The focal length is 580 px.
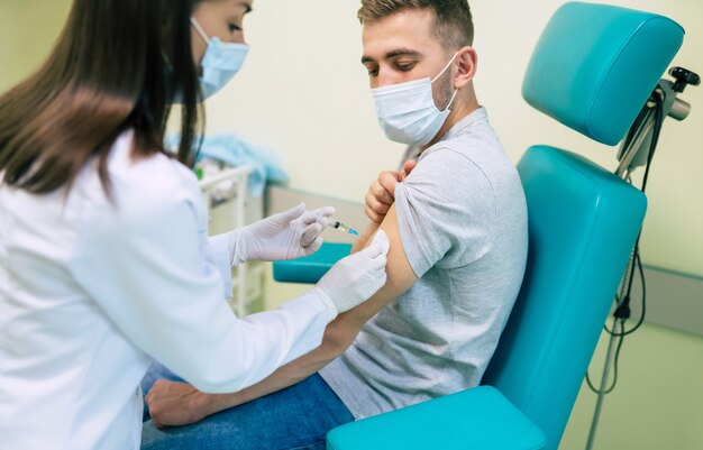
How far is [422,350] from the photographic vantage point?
1231 millimetres

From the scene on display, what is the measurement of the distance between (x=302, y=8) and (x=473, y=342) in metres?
1.32

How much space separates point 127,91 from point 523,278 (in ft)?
2.90

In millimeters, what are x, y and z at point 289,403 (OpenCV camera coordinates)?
(-135, 387, 1267)

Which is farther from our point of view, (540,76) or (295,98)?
(295,98)

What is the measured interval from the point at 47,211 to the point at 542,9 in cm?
141

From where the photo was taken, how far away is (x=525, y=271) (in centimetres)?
126

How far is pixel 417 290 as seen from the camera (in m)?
1.23

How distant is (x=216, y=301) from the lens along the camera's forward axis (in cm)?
83

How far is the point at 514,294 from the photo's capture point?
1.22m

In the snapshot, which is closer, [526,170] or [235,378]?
[235,378]

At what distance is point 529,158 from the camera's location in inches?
54.9

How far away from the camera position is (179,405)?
3.95ft

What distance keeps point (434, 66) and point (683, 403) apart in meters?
1.29

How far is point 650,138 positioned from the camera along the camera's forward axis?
1.24m

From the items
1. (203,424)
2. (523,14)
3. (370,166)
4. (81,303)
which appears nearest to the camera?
(81,303)

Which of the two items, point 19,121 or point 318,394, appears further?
point 318,394

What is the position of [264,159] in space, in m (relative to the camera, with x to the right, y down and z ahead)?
(-0.33, -0.24, 2.20)

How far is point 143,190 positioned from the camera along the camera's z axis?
2.37 ft

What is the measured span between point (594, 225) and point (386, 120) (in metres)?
0.48

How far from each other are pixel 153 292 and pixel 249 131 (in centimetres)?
157

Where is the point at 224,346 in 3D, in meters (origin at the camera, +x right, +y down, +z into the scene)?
(-0.18, 0.18, 0.84)

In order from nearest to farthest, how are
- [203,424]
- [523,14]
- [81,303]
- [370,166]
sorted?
[81,303], [203,424], [523,14], [370,166]
